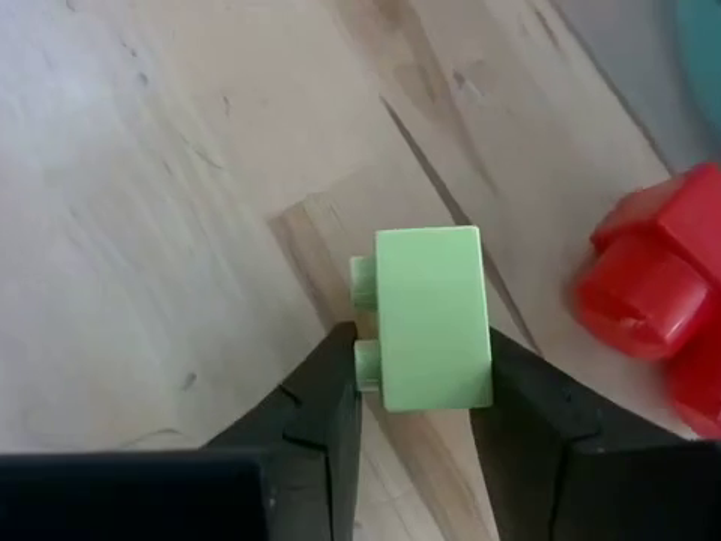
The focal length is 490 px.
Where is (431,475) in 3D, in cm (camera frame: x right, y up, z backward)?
(1.8, -5.0, -11.9)

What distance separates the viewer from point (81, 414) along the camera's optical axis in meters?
0.115

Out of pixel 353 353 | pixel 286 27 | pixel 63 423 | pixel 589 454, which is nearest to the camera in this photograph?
pixel 589 454

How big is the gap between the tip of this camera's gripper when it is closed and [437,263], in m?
0.028

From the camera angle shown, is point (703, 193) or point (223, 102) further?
point (223, 102)

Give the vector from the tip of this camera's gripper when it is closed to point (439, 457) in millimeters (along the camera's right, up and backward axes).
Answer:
(5, -28, -11)

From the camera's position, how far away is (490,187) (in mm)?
132

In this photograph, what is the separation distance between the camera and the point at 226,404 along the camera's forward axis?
118 millimetres

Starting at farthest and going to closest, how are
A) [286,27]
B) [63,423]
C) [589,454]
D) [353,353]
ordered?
[286,27] > [63,423] > [353,353] > [589,454]

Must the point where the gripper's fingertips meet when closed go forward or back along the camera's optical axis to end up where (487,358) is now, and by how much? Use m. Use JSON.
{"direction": "back", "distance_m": 0.024}

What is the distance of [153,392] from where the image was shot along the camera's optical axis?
117 millimetres

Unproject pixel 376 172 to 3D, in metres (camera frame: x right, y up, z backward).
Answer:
(0.004, 0.026, -0.130)

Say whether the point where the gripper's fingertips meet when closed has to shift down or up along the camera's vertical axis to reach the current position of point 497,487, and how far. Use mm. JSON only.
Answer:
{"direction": "down", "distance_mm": 20}

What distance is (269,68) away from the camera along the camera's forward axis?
5.22 inches

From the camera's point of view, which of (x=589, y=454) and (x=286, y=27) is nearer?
(x=589, y=454)

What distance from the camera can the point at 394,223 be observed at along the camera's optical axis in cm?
12.9

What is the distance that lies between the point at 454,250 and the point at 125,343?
0.268ft

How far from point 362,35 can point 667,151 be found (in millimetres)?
95

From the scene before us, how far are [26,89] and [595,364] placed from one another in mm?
163

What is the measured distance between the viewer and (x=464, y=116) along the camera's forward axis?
5.32 inches

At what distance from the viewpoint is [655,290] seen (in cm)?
10.6

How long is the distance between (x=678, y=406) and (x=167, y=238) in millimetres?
134

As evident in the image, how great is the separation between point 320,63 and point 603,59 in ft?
0.275

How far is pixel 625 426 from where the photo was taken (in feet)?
0.201

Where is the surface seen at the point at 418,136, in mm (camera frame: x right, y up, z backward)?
(16, 37, -133)

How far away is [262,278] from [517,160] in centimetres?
7.7

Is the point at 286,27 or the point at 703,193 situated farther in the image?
the point at 286,27
